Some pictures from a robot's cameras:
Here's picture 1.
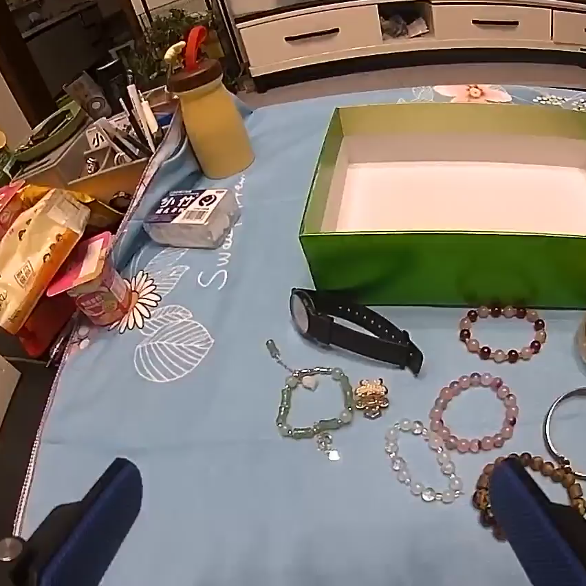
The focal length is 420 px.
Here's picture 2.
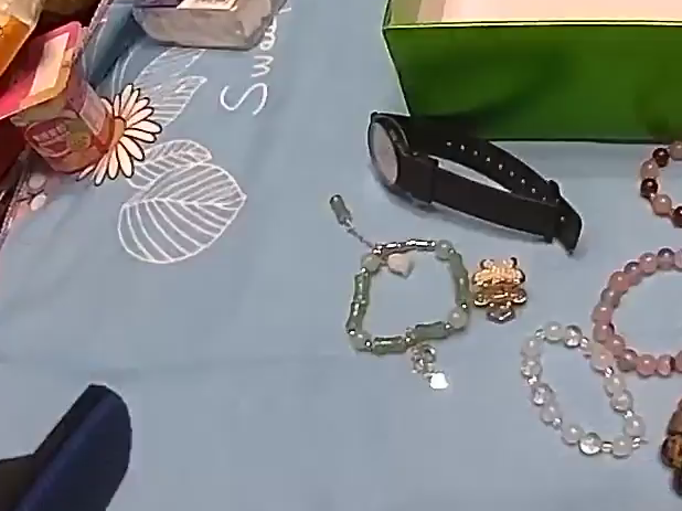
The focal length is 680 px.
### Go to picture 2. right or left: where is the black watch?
right

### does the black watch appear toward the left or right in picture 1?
right

